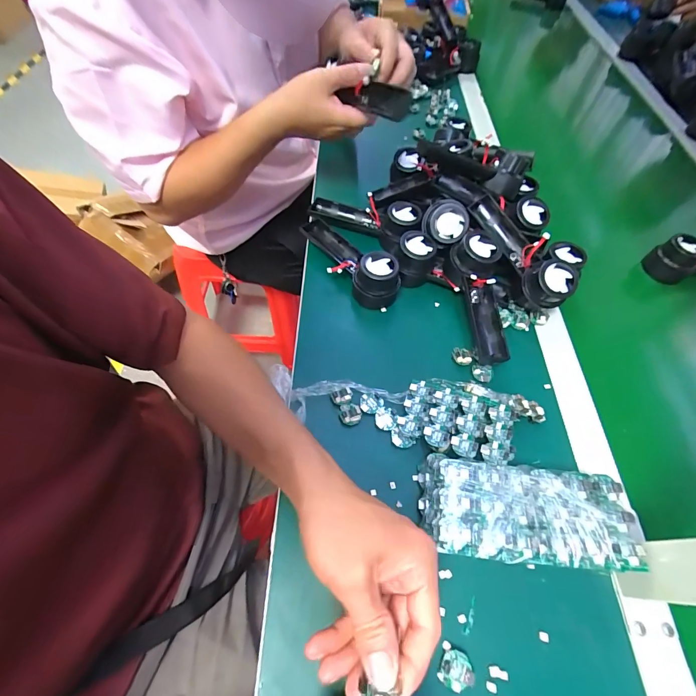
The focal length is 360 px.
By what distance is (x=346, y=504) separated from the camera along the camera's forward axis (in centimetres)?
23.9

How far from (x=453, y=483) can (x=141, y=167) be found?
510 millimetres

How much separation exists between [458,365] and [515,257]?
159 mm

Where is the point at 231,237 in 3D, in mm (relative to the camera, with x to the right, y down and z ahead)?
(-223, -211, 683)

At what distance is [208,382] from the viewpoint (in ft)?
1.015

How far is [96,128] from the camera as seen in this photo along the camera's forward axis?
42.8cm

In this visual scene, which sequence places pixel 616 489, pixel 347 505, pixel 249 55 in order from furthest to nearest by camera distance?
pixel 249 55 > pixel 616 489 > pixel 347 505

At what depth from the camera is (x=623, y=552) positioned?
28.4cm

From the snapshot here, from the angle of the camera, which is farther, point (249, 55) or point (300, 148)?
point (300, 148)

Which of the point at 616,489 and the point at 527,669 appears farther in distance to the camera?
the point at 616,489

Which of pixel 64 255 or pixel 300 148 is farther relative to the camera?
pixel 300 148

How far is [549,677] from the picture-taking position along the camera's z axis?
0.277 meters

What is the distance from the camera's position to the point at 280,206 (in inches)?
26.62

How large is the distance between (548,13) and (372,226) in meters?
1.089

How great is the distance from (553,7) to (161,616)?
160.9 centimetres

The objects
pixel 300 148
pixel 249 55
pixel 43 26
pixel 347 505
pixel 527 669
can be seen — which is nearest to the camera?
pixel 347 505

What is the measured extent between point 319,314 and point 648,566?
401 mm

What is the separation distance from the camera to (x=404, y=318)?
45.6cm

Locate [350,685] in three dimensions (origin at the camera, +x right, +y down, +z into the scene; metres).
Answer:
(0.001, 0.206, 0.217)

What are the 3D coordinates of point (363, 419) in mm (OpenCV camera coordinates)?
(17, 75, 375)

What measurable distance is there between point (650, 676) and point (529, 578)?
0.342 feet

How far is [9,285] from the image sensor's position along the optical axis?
0.205m

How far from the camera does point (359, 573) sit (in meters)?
0.213
